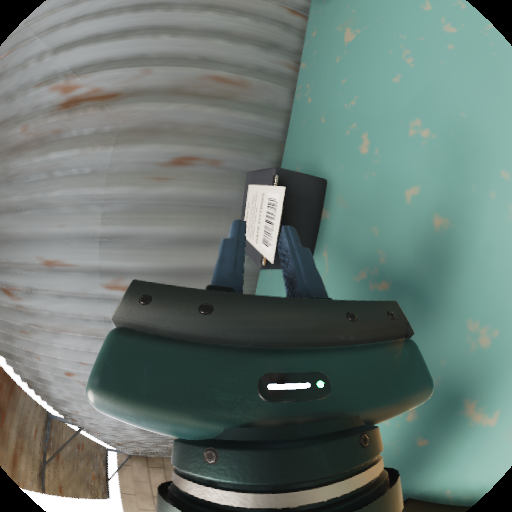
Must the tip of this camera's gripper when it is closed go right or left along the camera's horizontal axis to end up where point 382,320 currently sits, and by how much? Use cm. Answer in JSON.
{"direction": "right", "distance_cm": 4.3}

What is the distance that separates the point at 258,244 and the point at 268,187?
68mm

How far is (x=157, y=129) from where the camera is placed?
27.2cm

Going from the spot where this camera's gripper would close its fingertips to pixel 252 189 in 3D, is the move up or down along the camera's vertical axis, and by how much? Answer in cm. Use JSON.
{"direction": "up", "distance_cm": 7.3}

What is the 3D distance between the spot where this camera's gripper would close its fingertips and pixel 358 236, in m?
0.103

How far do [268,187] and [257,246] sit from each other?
0.071m

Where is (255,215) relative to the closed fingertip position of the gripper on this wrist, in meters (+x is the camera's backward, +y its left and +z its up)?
(-0.095, 0.006, 0.034)

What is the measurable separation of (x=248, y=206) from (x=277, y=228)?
0.101 metres

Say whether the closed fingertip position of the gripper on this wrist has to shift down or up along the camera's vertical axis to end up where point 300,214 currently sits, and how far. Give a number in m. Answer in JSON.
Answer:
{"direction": "up", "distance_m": 0.032}

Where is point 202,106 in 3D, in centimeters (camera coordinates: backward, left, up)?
(-26.5, 9.1, 25.5)

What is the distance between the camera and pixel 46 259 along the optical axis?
272 mm

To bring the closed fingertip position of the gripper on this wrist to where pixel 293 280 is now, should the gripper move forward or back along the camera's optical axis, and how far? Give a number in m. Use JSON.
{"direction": "back", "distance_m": 0.048}

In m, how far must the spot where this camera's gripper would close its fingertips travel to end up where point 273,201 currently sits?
0.062

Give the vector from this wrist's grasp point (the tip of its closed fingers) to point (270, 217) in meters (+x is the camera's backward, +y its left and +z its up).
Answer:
(-0.053, -0.010, 0.023)

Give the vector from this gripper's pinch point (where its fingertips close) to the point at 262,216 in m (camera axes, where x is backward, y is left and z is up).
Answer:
(-0.073, -0.002, 0.028)

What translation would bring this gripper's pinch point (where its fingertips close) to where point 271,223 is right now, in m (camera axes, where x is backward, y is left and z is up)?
(-0.051, -0.011, 0.017)

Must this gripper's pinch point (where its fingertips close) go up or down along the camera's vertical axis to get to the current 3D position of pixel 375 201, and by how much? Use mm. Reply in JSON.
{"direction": "up", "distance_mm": 34}

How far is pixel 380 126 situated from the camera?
0.139 m

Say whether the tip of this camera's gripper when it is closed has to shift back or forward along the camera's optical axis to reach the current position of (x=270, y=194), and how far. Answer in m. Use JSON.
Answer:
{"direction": "forward", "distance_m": 0.053}

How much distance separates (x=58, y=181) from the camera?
0.232 metres
